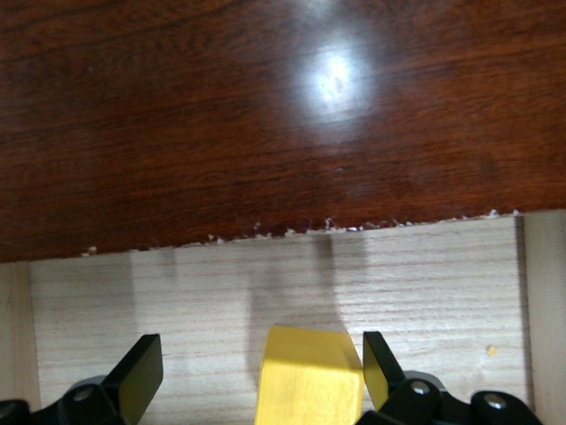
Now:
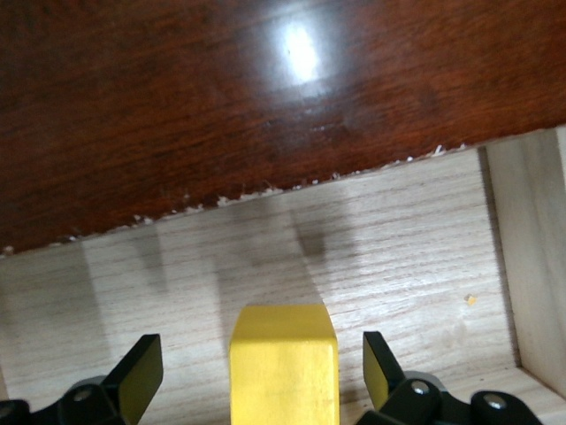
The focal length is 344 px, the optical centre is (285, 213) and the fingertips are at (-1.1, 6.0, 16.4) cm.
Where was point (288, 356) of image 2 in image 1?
[316, 381]
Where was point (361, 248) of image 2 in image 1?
[390, 285]
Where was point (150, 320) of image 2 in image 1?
[181, 326]
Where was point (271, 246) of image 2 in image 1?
[305, 271]
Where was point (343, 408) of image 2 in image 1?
out of view
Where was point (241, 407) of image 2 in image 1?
[265, 423]
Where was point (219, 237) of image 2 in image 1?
[258, 256]
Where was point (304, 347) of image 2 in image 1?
[333, 374]
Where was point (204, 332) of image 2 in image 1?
[230, 344]
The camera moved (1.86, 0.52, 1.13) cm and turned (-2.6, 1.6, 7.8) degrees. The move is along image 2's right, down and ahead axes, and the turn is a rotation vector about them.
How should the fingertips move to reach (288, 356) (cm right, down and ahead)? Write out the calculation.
Match in image 1: (316, 381)
Lens distortion: small
With the camera's turn undone = (316, 381) rotated by (2.6, -1.6, -7.8) degrees = (327, 357)
Parallax in x = 327 − 288 = 39 px
Pixels from centre = 327 − 285 = 42 px
Depth = (focal length × move right − pixels from centre × move ahead) ÷ parallax = (344 × 1.86 − 42 × 1.13) ÷ 39 = (639.84 − 47.46) ÷ 39 = 592.38 ÷ 39 = 15.2 cm
Right of the camera = (x − centre x) × depth ÷ focal length = (288 − 285) × 15.2 ÷ 344 = 0.1 cm
Down from the camera = (y − centre y) × depth ÷ focal length = (356 − 213) × 15.2 ÷ 344 = 6.3 cm
From the fingertips = (right, down, depth) − fingertips = (0.1, 6.3, 15.2) − (-1.1, 6.0, 16.4) = (1.2, 0.3, -1.2) cm
Is that point where the fingertips would close? yes
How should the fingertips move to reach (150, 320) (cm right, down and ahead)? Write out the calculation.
Match in image 1: (181, 326)
Lens distortion: small
With the camera's turn undone = (181, 326) rotated by (2.6, -1.6, -7.8) degrees = (187, 323)
Parallax in x = 187 − 150 = 37 px
Pixels from centre = 187 − 285 = -98 px
Depth = (focal length × move right − pixels from centre × move ahead) ÷ parallax = (344 × 1.86 − (-98) × 1.13) ÷ 37 = (639.84 − (-110.74)) ÷ 37 = 750.58 ÷ 37 = 20.3 cm
Right of the camera = (x − centre x) × depth ÷ focal length = (150 − 285) × 20.3 ÷ 344 = -8.0 cm
Down from the camera = (y − centre y) × depth ÷ focal length = (320 − 213) × 20.3 ÷ 344 = 6.3 cm
From the fingertips = (right, down, depth) − fingertips = (-8.0, 6.3, 20.3) − (-1.1, 6.0, 16.4) = (-6.9, 0.3, 3.9) cm
Is that point where the fingertips would close? no
